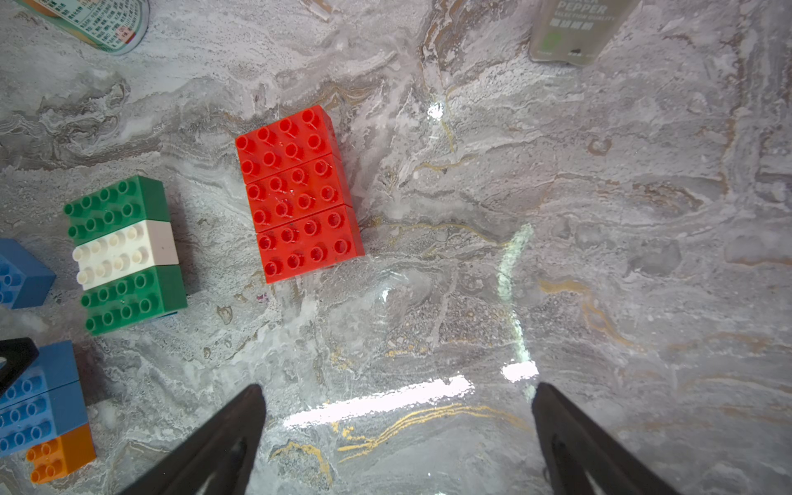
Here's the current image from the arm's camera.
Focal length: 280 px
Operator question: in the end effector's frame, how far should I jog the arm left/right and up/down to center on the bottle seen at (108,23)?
left: 9.4 in and up: 5.4 in
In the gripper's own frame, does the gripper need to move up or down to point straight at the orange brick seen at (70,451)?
down
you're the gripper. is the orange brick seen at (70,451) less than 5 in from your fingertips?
no
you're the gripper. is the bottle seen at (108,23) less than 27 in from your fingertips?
yes
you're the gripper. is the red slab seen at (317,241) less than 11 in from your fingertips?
yes
